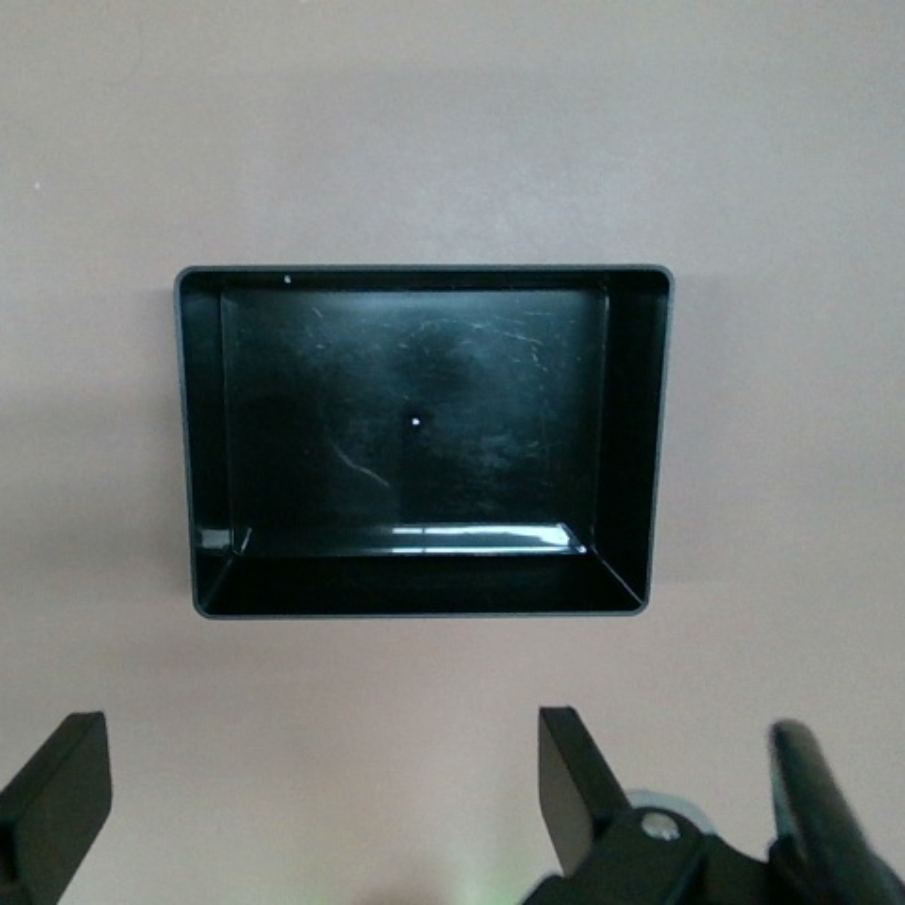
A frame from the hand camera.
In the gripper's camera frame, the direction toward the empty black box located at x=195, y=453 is up.
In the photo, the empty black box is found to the left of the gripper.
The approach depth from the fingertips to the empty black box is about 35 cm.
